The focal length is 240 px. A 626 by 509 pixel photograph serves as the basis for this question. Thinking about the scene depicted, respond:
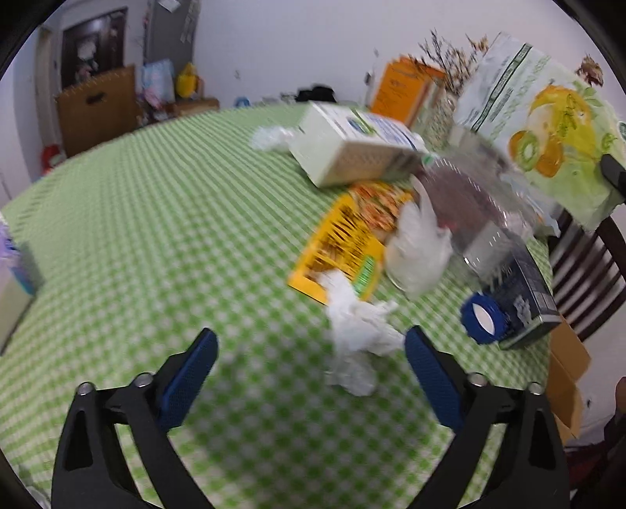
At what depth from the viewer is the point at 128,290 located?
0.16m

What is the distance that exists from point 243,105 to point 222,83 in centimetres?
45.5

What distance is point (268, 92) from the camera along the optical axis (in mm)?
1171

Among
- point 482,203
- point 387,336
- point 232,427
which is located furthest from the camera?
point 482,203

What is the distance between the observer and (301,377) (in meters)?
0.15

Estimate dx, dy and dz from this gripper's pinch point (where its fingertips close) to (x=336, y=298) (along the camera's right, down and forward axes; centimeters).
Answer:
(2.1, -0.7, 5.1)

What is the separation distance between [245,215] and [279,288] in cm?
9.4

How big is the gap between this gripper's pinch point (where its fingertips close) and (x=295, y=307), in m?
0.05

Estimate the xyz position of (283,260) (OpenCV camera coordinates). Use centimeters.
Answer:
(-2.3, -0.1, 20.9)

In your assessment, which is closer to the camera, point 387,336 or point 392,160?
point 387,336

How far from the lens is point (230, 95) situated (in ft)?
4.79

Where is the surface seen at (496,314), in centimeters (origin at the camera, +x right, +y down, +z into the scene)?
(19.4, 5.4, 19.0)

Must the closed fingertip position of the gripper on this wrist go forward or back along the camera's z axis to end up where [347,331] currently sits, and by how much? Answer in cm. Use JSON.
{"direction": "forward", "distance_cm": 3.3}

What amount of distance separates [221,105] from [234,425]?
2161 mm

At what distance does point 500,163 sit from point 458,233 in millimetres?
428

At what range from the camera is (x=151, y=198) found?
23.3cm

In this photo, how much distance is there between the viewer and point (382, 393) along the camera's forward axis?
147mm

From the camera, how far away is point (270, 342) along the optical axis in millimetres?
160

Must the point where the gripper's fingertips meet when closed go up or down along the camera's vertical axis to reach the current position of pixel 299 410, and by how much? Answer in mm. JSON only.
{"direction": "down", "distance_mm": 59}

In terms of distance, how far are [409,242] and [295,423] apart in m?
0.16

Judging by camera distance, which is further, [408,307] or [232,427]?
[408,307]

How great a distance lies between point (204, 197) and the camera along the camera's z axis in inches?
9.68

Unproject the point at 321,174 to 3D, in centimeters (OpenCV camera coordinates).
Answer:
(1.2, -9.5, 24.8)

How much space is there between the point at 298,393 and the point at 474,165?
568mm

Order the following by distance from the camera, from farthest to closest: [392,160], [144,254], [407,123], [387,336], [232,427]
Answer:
[407,123], [392,160], [144,254], [387,336], [232,427]

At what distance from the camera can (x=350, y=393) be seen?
144 mm
